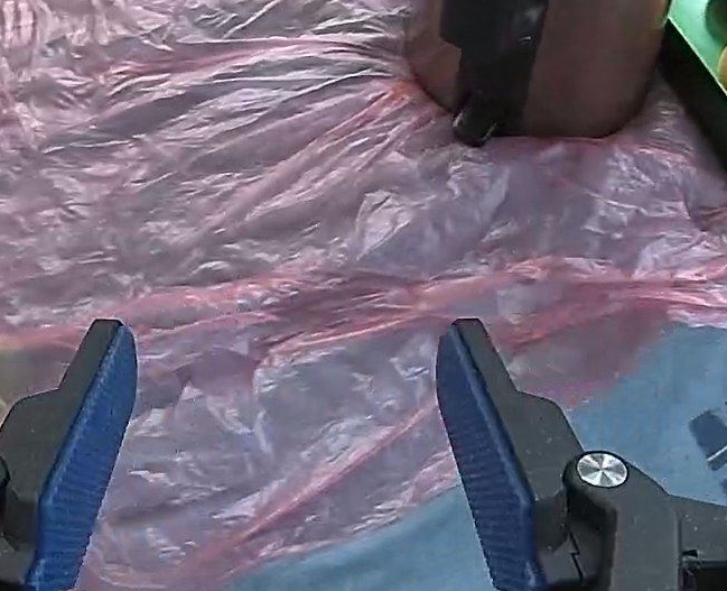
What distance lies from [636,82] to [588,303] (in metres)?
0.13

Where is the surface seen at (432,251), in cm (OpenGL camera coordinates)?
(3.0, 1.8, -29.6)

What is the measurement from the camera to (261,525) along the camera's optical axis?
0.775 feet

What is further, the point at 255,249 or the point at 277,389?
the point at 255,249

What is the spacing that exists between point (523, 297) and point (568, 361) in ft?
0.11

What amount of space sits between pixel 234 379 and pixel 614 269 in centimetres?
16.6

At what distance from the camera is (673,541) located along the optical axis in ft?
0.24

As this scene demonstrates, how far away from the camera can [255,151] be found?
325mm

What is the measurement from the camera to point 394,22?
381 millimetres

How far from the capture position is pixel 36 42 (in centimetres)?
36.0

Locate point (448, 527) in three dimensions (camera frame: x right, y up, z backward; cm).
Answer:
(3.2, -8.4, -23.8)

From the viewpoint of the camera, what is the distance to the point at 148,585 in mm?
222

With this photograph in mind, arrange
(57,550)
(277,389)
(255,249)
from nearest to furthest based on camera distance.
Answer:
(57,550) < (277,389) < (255,249)

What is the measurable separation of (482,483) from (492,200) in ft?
0.75

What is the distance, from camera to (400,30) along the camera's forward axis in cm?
37.8

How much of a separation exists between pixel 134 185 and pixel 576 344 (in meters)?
0.21

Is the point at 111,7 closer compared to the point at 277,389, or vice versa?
the point at 277,389

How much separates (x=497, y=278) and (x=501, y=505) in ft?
0.68

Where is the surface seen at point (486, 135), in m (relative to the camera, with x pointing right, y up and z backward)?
(0.061, 0.076, -0.327)

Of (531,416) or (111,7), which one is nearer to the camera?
(531,416)

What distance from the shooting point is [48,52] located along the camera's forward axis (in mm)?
359

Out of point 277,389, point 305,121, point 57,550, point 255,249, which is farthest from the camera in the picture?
point 305,121

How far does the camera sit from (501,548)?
8.7cm
